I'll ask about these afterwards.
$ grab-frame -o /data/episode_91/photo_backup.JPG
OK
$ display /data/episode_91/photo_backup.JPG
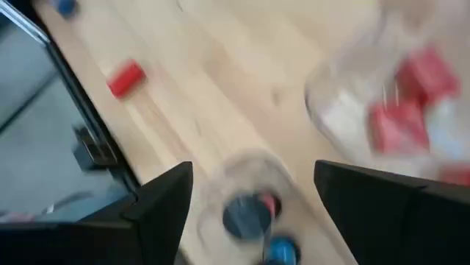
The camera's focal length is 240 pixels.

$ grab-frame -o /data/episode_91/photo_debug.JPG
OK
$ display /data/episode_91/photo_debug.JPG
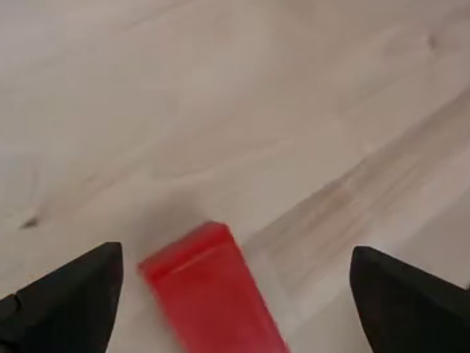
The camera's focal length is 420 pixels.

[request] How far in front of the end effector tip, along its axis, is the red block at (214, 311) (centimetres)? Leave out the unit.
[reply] 3.1
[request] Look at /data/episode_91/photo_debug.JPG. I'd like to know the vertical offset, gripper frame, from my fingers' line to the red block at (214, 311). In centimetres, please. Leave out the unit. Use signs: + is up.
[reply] -3.8
